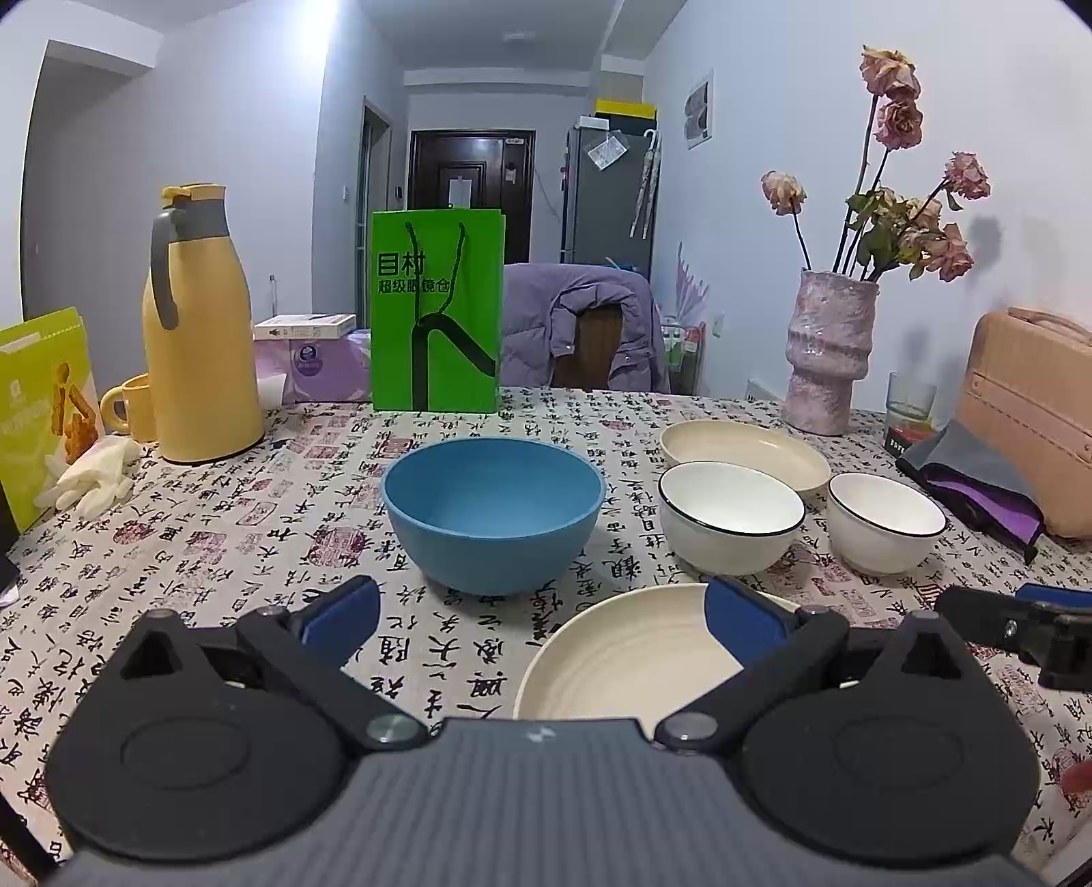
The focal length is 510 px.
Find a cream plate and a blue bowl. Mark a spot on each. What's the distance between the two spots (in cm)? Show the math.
Cream plate: at (768, 451), depth ≈ 60.4 cm
Blue bowl: at (491, 516), depth ≈ 41.0 cm
Gap across the image ≈ 33.1 cm
Depth gap = 60.4 - 41.0 = 19.4 cm
Distance = √(gap across the image² + depth gap²) = √(33.1² + 19.4²) = 38.4 cm
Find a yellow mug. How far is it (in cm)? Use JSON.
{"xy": [138, 423], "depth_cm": 53.7}
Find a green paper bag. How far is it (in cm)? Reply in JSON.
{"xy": [437, 263], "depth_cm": 63.0}
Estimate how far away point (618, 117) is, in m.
2.842
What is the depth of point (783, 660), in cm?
7.4
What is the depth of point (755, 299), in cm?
168.9
